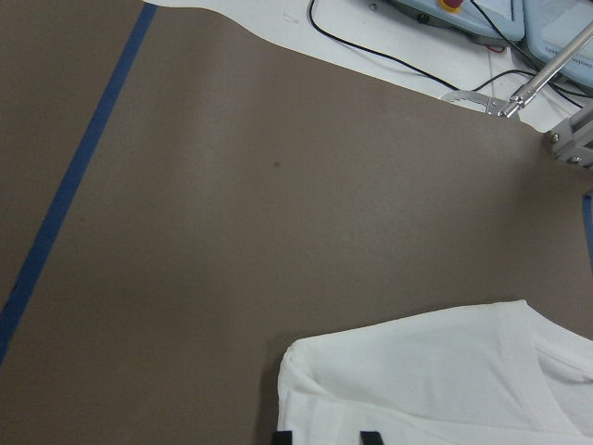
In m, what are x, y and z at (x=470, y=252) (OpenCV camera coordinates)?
(0.130, 0.021, 0.325)

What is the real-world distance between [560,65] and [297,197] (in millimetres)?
487

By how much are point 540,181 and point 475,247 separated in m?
0.11

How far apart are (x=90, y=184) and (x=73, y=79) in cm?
8.4

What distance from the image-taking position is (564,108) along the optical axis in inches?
24.07

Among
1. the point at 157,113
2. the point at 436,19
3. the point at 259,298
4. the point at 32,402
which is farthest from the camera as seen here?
the point at 436,19

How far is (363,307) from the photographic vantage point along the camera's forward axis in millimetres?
281

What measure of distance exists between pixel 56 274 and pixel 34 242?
0.02m

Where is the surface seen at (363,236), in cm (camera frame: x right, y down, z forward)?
(4.7, 0.8, 30.4)

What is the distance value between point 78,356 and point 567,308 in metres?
0.34

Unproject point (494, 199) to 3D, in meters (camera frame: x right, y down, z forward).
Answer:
(0.162, -0.021, 0.354)

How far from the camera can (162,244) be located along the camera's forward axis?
0.26 meters

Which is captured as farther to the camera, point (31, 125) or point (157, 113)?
point (157, 113)

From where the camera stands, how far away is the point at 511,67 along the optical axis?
0.62 m

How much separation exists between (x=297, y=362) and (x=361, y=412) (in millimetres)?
47

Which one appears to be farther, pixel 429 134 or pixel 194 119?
pixel 429 134

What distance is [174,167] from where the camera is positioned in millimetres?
285

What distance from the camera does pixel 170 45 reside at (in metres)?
0.33

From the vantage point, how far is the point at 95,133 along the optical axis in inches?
11.02

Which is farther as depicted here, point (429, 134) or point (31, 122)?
point (429, 134)

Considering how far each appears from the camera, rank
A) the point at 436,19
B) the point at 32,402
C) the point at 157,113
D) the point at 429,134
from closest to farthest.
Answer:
1. the point at 32,402
2. the point at 157,113
3. the point at 429,134
4. the point at 436,19

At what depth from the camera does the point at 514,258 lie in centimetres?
33.4

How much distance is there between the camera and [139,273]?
250mm
